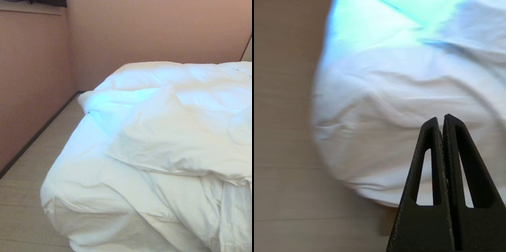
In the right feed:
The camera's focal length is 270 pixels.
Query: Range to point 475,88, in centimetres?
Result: 46.2 cm
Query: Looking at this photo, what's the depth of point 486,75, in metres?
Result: 0.489 m
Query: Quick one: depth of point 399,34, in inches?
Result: 21.7 in
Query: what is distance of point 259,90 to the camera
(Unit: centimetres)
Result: 124.2 cm
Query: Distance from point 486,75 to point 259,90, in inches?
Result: 41.0 in
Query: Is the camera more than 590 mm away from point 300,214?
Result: yes
